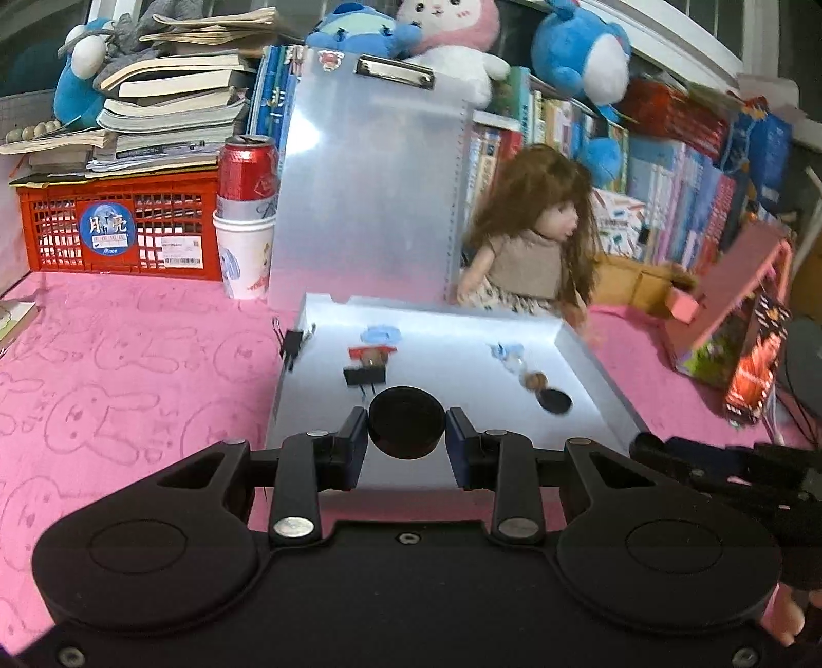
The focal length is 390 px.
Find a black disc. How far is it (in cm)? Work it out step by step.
Pixel: (406, 422)
Endpoints: (407, 386), (407, 459)
Span in pixels = 459 − 386 = 73 px
True span ≈ 3.2 cm
Distance from the camera = focal length × true span ÷ span in pixels = 390 × 3.2 ÷ 73 = 17.1 cm
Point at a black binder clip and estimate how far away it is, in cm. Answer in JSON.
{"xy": [365, 376], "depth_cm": 32.0}
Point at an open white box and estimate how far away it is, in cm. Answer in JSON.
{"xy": [591, 360], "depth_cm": 37.4}
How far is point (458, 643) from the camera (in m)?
0.036
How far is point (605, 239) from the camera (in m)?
0.537
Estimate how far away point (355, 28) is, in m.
0.404
